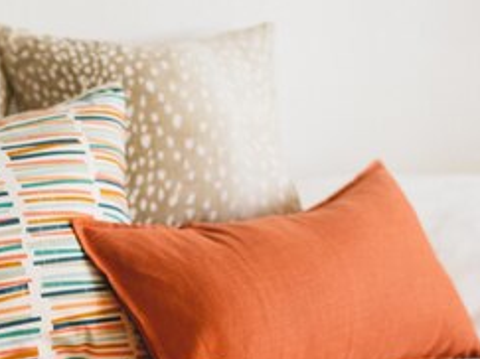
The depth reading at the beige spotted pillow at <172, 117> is 279 cm.
